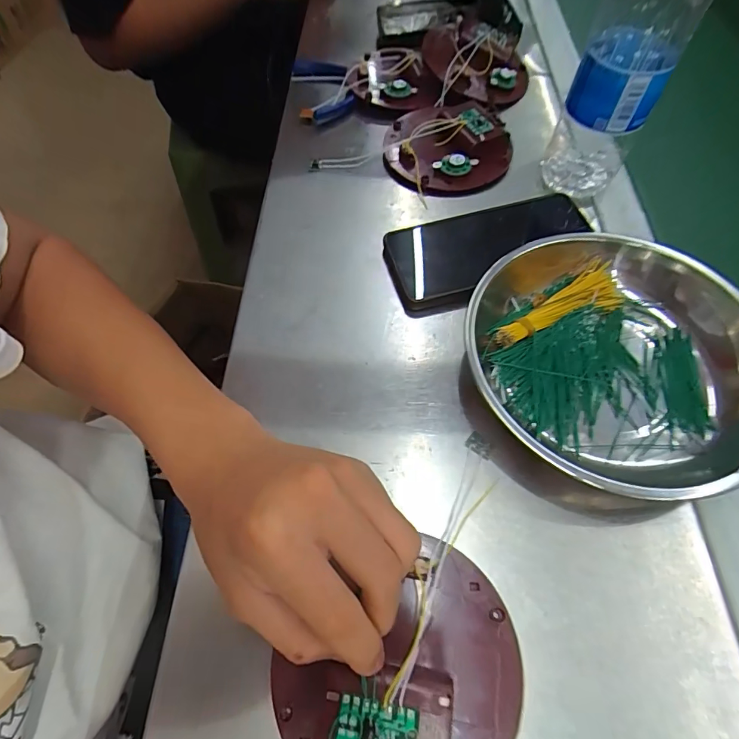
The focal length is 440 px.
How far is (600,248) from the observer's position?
31.4 cm

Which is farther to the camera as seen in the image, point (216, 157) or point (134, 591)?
point (216, 157)

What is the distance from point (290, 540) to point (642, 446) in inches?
8.93

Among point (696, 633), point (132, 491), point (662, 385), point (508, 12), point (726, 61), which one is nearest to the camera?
point (696, 633)

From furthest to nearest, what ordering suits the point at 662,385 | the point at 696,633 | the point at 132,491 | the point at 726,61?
the point at 726,61
the point at 132,491
the point at 662,385
the point at 696,633

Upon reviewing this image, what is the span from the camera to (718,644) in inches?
8.77

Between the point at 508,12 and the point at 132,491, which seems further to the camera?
the point at 508,12

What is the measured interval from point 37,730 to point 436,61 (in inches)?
25.35

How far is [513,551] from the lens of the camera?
251 mm

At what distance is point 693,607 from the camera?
0.758 ft

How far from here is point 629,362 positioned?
30.6 cm

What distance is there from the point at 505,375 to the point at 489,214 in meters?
0.150

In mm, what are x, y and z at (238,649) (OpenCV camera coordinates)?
(-137, 294, 461)

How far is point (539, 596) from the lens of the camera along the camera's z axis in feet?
0.782

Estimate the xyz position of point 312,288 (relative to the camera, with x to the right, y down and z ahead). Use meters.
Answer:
(-0.045, -0.065, 0.351)

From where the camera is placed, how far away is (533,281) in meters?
0.329

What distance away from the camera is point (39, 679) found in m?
0.265

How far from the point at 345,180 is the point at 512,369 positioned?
0.248 m

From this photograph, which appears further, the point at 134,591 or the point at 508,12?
the point at 508,12

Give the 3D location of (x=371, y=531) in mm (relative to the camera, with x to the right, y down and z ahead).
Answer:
(1, 73, 198)

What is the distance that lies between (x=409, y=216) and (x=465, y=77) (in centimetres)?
18.4

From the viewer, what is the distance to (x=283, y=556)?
0.173 metres

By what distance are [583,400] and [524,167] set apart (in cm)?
23.2
